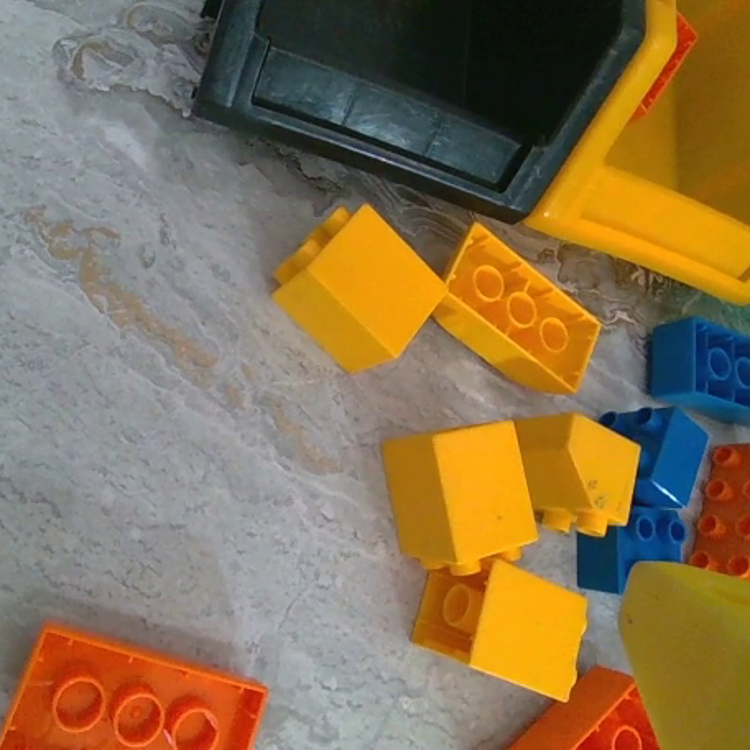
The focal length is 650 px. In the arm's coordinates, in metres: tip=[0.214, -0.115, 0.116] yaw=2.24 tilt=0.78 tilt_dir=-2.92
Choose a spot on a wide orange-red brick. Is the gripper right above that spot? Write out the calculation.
Wide orange-red brick: pixel (130, 704)
Spot straight below the gripper: (155, 556)
Offset right in the picture ~ -0.006 m
Offset up in the picture ~ -0.037 m
Picture right, in the arm's axes = (cos(yaw), sin(yaw)) = (cos(2.24), sin(2.24)) = (-0.620, 0.784)
Picture up, in the arm's axes = (-sin(yaw), cos(yaw)) = (-0.784, -0.620)
Move = offset right * picture right + offset up * picture up = -0.006 * (-0.620, 0.784) + (-0.037) * (-0.784, -0.620) = (0.033, 0.018) m
Goal = tip + move = (0.214, -0.115) + (0.033, 0.018) = (0.247, -0.097) m
Length of the move = sqrt(0.033**2 + 0.018**2) = 0.038 m
Lined up (within 0.02 m)? 0.038 >= 0.02, so no
